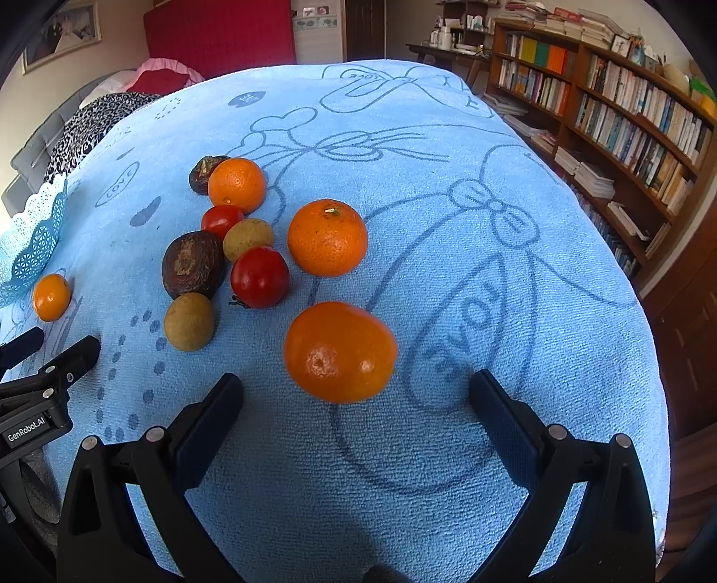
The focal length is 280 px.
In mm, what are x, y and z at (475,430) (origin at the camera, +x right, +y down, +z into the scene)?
(48, 54, 93)

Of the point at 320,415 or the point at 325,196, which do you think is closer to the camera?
the point at 320,415

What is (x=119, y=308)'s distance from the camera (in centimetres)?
12.9

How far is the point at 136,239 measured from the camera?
0.540 feet

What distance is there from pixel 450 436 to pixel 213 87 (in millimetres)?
619

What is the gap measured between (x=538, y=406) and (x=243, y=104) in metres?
0.47

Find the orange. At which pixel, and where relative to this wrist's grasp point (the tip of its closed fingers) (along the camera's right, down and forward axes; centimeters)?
[341, 352], offset (-0.6, -1.9, -4.3)

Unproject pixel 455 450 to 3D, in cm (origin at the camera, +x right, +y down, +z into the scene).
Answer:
(3.8, 5.9, 8.9)

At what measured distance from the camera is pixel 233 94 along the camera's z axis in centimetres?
34.8

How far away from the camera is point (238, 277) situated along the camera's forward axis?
115 mm

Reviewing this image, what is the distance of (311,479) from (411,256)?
11.6 cm

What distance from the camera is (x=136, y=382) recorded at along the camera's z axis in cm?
10.1

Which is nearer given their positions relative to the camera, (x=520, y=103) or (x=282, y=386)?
(x=282, y=386)

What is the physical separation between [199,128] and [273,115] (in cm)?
11.1

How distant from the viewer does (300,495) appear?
0.261 ft

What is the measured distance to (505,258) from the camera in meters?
0.14

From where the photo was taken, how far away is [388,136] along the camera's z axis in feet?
0.74

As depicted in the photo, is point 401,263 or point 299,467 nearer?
point 299,467
